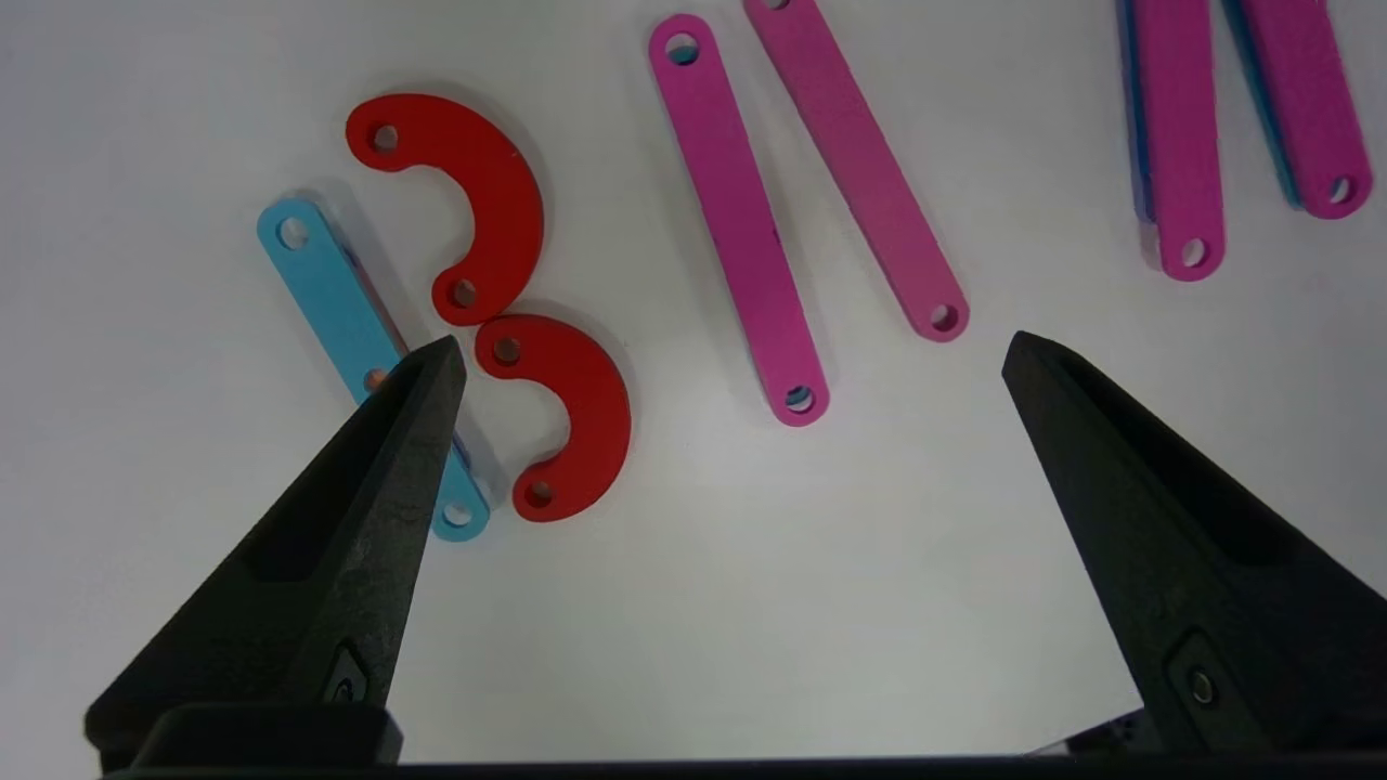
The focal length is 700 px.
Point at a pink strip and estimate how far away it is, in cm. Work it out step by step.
Position in the image: (917, 258)
Endpoints: (833, 177), (889, 148)
Span in pixels = sqrt((889 - 833)^2 + (177 - 148)^2) = 63 px
Real span ≈ 1.9 cm
Distance from the camera = focal length * real span / span in pixels = 700 * 1.9 / 63 = 21.1 cm
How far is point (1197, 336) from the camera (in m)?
0.243
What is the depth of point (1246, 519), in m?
0.080
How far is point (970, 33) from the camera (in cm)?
21.3
